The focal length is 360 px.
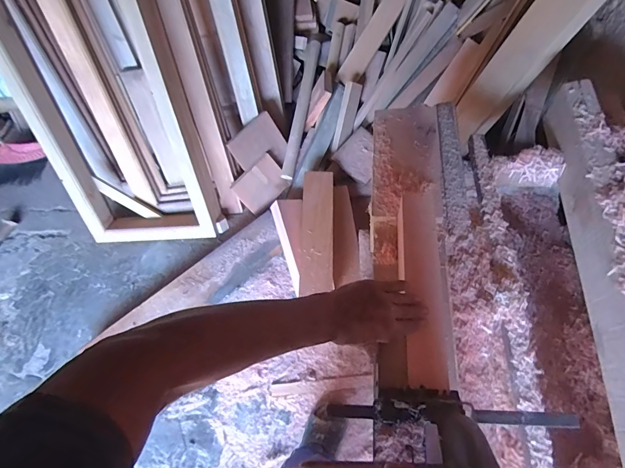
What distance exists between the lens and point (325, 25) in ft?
5.223

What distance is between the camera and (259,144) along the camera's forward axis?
143.0 centimetres

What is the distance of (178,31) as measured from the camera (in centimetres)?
117.6

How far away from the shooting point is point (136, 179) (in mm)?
1534

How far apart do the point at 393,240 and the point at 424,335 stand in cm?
23.5

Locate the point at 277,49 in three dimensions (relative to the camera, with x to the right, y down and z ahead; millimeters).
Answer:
(-137, -763, 1515)

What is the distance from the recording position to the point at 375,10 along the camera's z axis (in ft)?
4.802

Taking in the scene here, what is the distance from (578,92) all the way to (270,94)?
1.092 metres

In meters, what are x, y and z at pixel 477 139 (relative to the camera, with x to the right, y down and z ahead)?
(0.398, -0.227, 0.843)

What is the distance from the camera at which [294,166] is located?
1.497 meters

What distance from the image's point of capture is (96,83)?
1.316 metres

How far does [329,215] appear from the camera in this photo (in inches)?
52.00

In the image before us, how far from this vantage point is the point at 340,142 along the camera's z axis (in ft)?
4.959

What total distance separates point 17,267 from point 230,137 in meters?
1.010

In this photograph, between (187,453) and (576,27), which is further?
(187,453)

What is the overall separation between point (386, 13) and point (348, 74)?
0.287 meters

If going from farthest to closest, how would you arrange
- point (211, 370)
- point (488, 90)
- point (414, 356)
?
1. point (488, 90)
2. point (414, 356)
3. point (211, 370)

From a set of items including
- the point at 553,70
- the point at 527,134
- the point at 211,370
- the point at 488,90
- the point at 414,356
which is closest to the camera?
the point at 211,370

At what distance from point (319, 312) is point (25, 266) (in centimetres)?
162.5

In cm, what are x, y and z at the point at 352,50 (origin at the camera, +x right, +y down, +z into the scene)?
(17.0, -75.9, 149.0)

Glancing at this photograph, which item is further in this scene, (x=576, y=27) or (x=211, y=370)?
(x=576, y=27)

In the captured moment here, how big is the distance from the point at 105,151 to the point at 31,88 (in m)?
0.318
